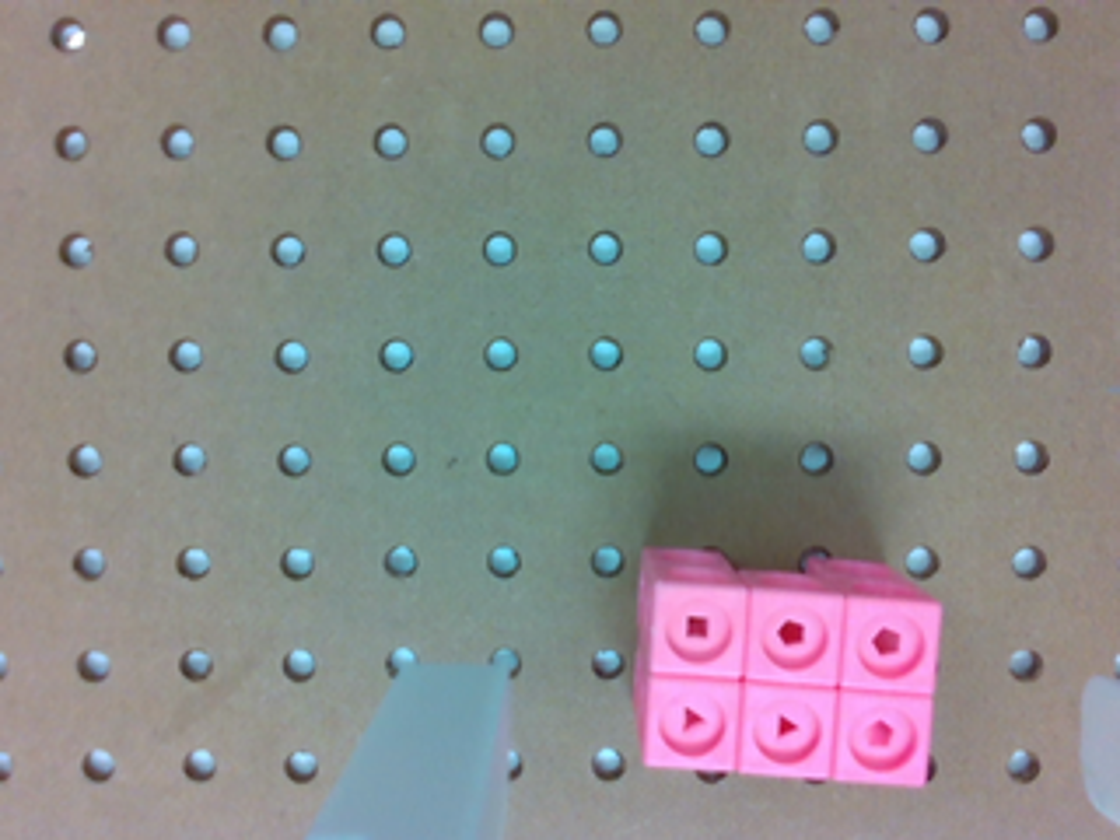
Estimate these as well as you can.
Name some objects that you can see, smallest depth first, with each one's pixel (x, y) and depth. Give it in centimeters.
- pink plastic block: [694, 607], 22.2 cm
- pink plastic block: [890, 628], 22.2 cm
- pink plastic block: [785, 729], 22.4 cm
- pink plastic block: [684, 722], 22.4 cm
- pink plastic block: [796, 624], 22.6 cm
- pink plastic block: [880, 736], 22.6 cm

